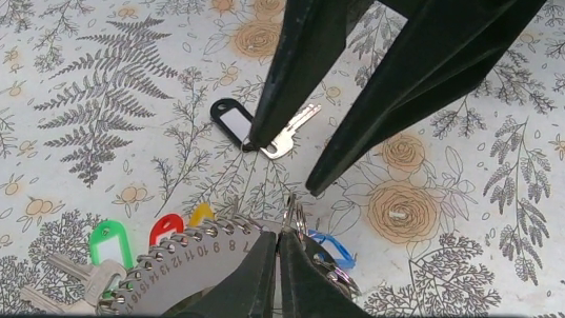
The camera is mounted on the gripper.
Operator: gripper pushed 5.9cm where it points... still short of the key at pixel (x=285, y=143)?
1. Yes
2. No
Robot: 1
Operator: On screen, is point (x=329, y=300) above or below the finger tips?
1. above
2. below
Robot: 2
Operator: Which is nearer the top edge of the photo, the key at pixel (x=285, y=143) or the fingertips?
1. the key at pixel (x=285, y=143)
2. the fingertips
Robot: 1
